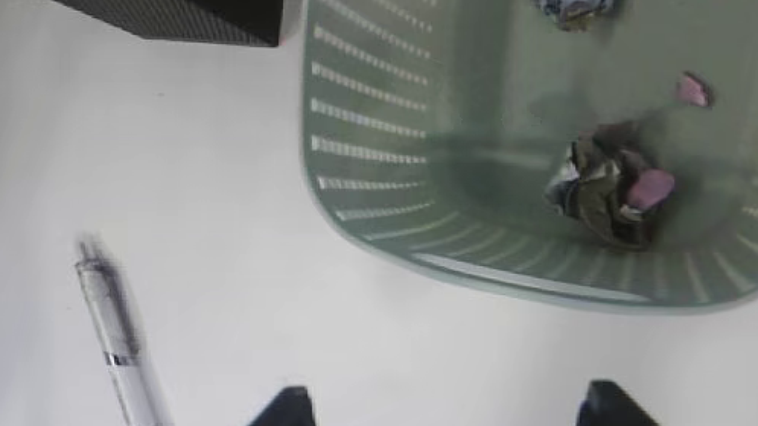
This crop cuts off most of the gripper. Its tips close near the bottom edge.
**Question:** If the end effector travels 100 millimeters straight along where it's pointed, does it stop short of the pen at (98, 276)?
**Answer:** yes

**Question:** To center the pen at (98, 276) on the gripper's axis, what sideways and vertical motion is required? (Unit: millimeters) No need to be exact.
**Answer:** 155 millimeters to the left, then 83 millimeters down

